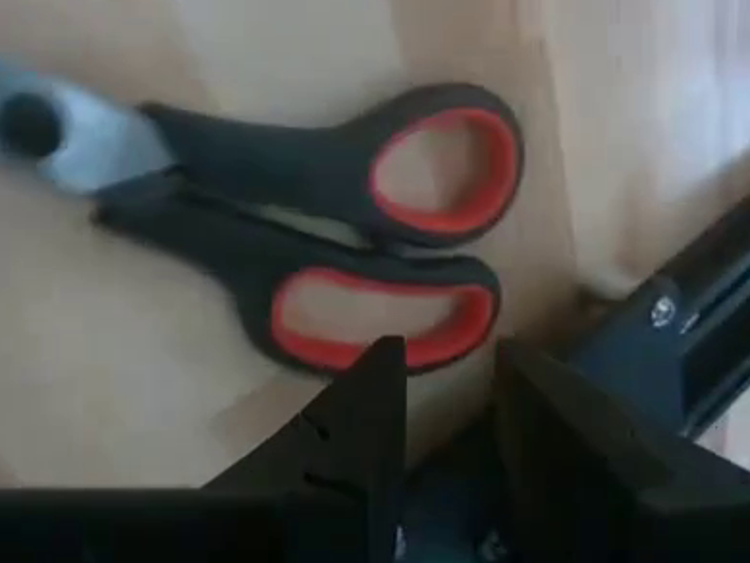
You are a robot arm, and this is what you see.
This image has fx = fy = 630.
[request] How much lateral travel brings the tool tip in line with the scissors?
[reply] Left 52 millimeters
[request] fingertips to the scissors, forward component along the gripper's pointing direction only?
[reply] 25 millimeters
